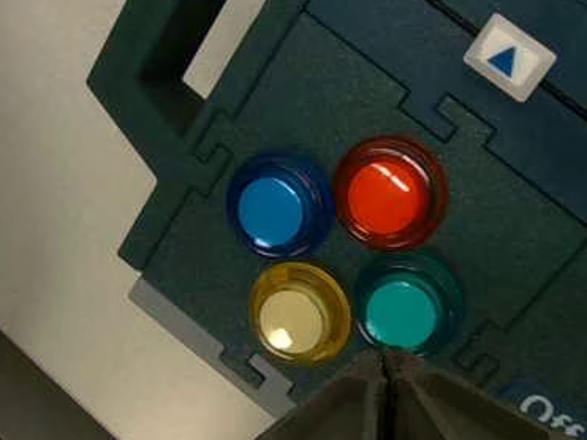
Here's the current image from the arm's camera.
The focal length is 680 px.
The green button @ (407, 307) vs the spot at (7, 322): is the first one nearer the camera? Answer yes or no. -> Yes
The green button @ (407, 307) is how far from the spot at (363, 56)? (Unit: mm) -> Roughly 71 millimetres
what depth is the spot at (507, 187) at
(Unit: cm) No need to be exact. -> Roughly 18 centimetres
